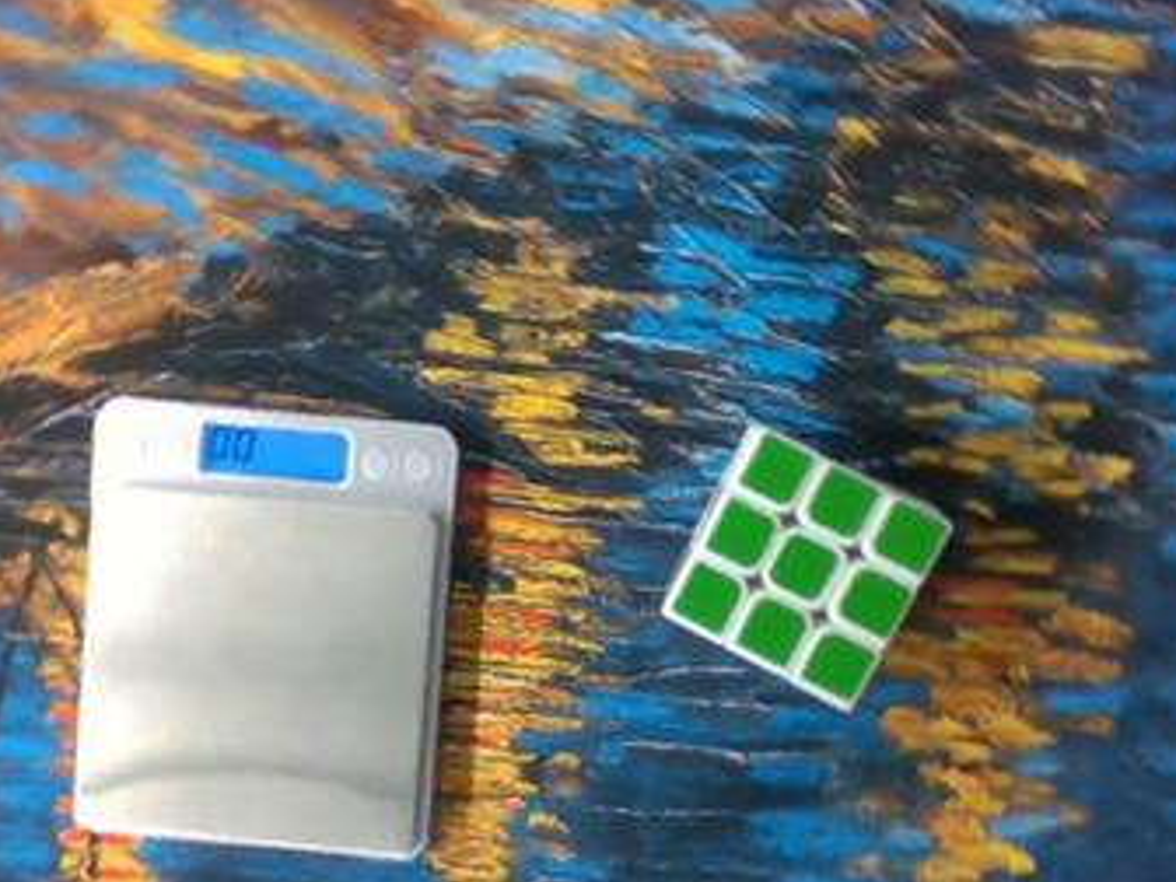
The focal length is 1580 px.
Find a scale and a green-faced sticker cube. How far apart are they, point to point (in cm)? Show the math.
Scale: pixel (267, 540), depth ≈ 45.2 cm
Green-faced sticker cube: pixel (813, 547), depth ≈ 39.8 cm
Offset across the image ≈ 14.8 cm
Depth offset = 45.2 - 39.8 = 5.4 cm
Distance = sqrt(offset across the image^2 + depth offset^2) = sqrt(14.8^2 + 5.4^2) = 15.8 cm
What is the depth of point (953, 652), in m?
0.449
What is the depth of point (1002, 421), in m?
0.441
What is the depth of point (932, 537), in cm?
39.5
